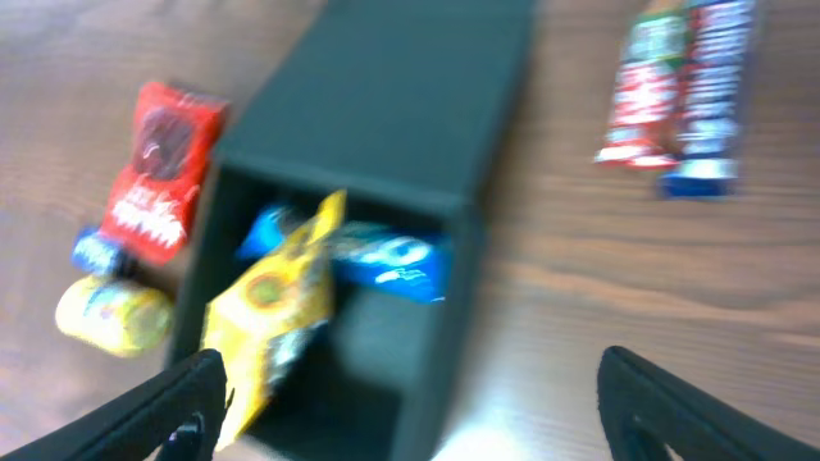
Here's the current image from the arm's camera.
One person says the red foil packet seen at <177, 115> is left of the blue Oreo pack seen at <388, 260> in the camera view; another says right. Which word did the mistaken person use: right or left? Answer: right
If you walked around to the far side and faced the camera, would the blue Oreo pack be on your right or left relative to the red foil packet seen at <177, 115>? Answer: left
